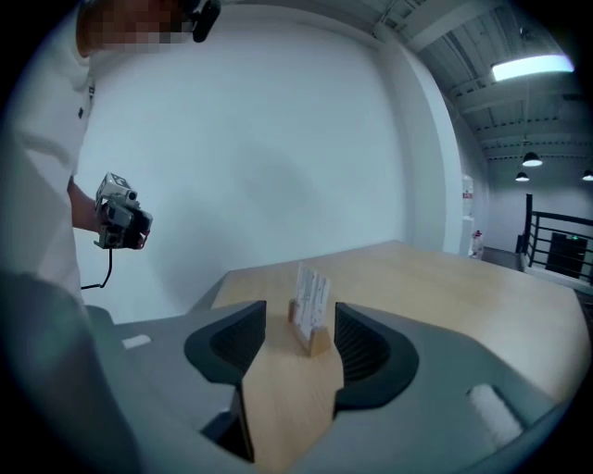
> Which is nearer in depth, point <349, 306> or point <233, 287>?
point <349, 306>
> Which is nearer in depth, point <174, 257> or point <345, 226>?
point <174, 257>
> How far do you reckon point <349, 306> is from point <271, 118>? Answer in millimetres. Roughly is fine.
720
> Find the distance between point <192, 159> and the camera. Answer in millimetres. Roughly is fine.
441
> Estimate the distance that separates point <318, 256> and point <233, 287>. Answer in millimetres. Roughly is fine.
389
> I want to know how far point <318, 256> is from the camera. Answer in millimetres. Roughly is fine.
655
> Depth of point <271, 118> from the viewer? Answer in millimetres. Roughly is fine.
503
